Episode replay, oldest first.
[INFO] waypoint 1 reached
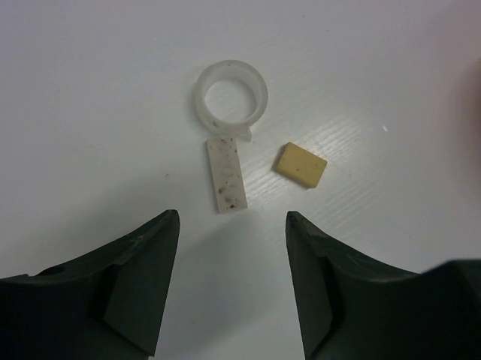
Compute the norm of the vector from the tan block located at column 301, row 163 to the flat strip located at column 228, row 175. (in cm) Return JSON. {"estimate_cm": 5.4}
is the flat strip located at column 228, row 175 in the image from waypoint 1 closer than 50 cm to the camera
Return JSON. {"estimate": true}
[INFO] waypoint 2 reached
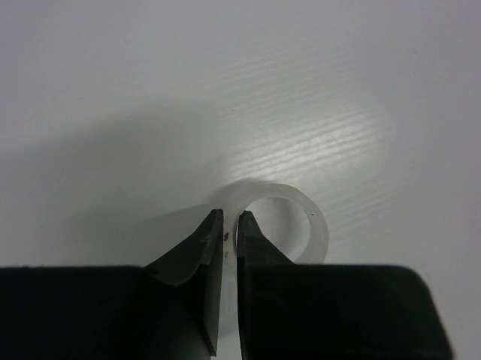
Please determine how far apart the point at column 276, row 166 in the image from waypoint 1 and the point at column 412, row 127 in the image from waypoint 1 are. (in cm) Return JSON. {"estimate_cm": 11.7}
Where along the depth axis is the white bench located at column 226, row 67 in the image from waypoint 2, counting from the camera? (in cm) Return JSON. {"estimate_cm": 16.0}
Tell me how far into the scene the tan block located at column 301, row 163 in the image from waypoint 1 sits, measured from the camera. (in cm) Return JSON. {"estimate_cm": 21.3}
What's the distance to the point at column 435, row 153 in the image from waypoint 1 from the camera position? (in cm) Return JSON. {"estimate_cm": 23.6}
